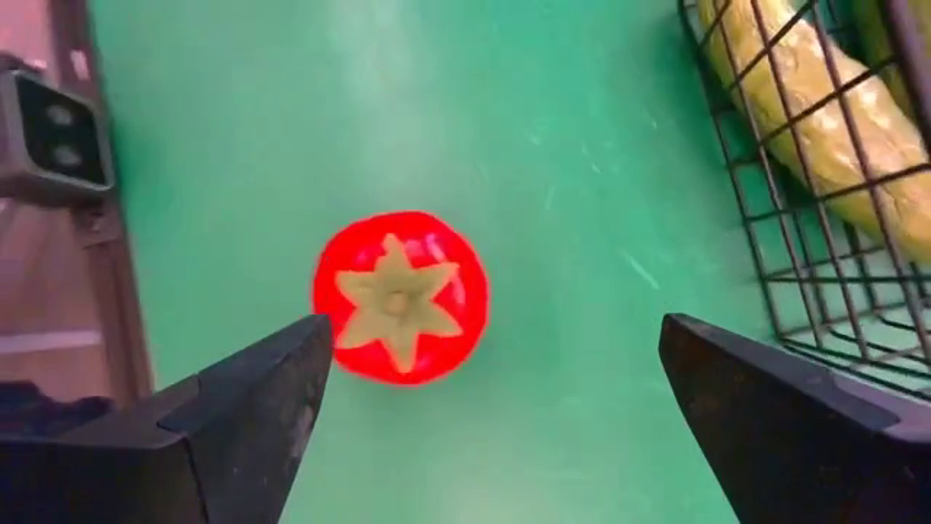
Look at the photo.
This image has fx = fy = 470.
Q: Always grabbing the rightmost remaining item in view, which of the tomato at (399,291) or the fruit at (893,147) gets picked second?
1. the fruit
2. the tomato
A: 2. the tomato
Q: Scanning sideways across the image, starting from which edge, left or right, would the fruit at (893,147) turn up later?
1. left
2. right
A: 1. left
